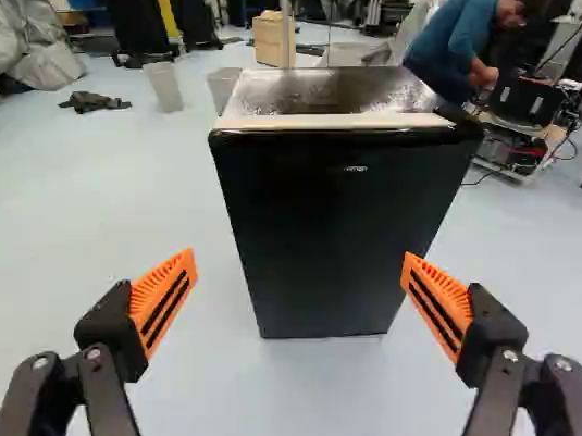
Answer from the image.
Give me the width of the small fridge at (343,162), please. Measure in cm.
44.6 centimeters

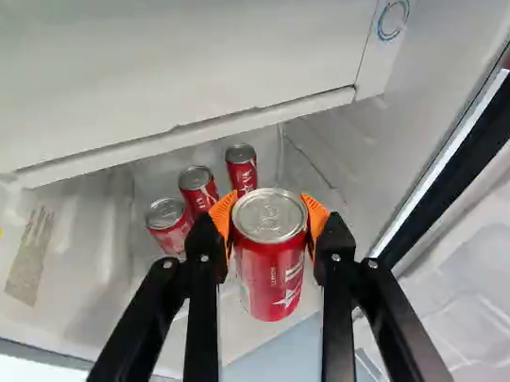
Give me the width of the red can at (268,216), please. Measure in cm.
4.7 centimeters

